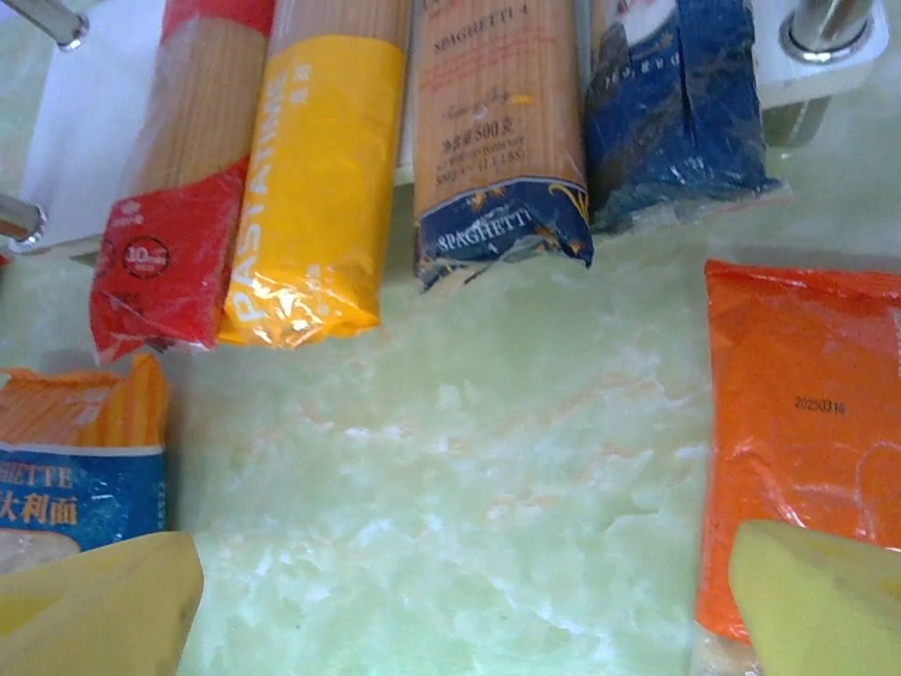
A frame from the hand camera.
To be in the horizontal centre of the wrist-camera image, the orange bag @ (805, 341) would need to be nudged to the left.
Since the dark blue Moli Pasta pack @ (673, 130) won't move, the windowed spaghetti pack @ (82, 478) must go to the right in the image to meet it.
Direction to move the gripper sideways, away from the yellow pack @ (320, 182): right.
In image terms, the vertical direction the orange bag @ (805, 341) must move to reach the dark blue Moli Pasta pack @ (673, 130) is up.
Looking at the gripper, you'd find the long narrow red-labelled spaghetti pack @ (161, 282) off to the left in this shot.
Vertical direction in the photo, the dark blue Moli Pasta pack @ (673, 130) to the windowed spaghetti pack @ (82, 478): down.
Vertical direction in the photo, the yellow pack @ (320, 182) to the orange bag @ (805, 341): down.
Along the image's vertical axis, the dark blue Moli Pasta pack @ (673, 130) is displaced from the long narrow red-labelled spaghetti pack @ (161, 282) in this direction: up.
